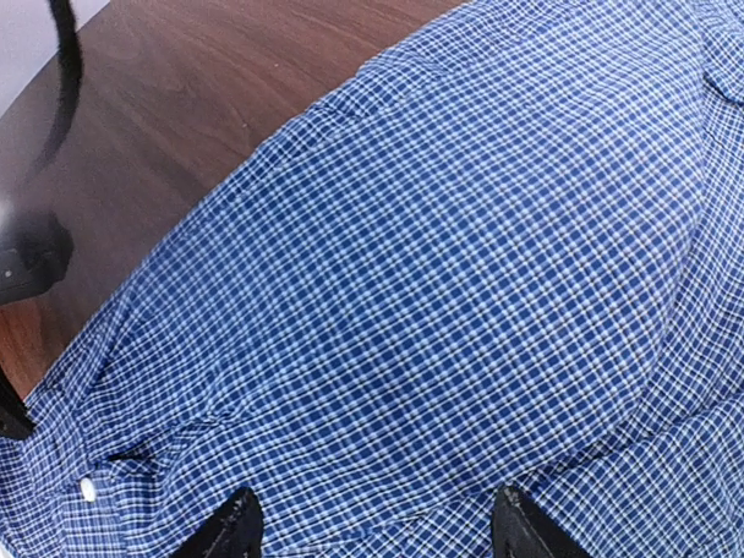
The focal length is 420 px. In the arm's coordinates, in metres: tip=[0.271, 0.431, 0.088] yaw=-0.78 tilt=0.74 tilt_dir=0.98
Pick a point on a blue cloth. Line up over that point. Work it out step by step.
Blue cloth: at (475, 280)
Spot straight below the gripper: (402, 480)
Offset right in the picture ≈ 0.032 m
Offset up in the picture ≈ 0.075 m
Picture right, in the arm's axes = (cos(yaw), sin(yaw)) = (cos(-0.78), sin(-0.78)) = (0.711, -0.703)
Picture up, in the arm's axes = (-sin(yaw), cos(yaw)) = (0.703, 0.711)
Move = offset right × picture right + offset up × picture up = 0.032 × (0.711, -0.703) + 0.075 × (0.703, 0.711) = (0.075, 0.031) m
New position = tip + move = (0.271, 0.431) + (0.075, 0.031) = (0.346, 0.462) m
Distance to move = √(0.075² + 0.031²) = 0.081 m
Lined up to begin with (within 0.02 m)? 0.081 ≥ 0.02, so no
